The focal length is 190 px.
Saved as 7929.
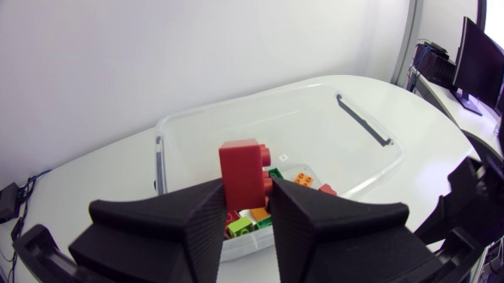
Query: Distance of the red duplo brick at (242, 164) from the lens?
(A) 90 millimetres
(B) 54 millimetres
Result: (A) 90 millimetres
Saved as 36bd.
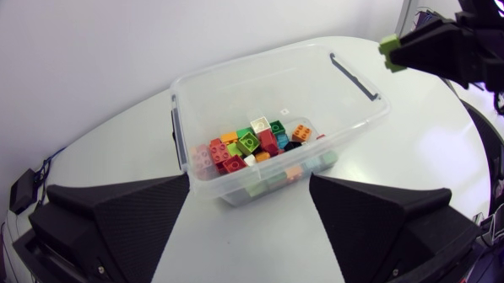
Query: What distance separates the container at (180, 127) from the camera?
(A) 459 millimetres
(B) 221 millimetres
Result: (B) 221 millimetres
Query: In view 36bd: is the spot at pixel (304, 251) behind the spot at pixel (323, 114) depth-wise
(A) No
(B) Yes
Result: (A) No
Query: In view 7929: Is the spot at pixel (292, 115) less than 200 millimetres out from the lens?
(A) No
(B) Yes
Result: (A) No
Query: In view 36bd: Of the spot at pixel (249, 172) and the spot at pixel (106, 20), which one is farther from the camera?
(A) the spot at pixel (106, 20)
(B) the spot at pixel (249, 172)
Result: (A) the spot at pixel (106, 20)
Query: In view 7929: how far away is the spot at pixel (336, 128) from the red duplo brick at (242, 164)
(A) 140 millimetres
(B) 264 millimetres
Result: (B) 264 millimetres
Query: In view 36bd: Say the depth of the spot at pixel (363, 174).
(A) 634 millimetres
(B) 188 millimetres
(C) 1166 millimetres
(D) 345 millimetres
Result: (D) 345 millimetres
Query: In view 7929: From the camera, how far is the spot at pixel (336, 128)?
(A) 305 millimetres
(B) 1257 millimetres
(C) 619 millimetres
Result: (A) 305 millimetres
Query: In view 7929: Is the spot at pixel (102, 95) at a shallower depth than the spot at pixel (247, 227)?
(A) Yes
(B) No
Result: (B) No
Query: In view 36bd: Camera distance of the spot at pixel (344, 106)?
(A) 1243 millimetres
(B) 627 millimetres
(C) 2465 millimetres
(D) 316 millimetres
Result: (D) 316 millimetres
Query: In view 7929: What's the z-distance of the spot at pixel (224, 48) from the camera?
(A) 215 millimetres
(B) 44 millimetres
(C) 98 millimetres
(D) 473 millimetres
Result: (D) 473 millimetres
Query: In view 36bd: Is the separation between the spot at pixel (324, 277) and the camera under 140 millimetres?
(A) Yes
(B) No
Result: (B) No
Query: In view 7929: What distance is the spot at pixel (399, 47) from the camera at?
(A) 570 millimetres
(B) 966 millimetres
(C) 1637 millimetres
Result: (B) 966 millimetres
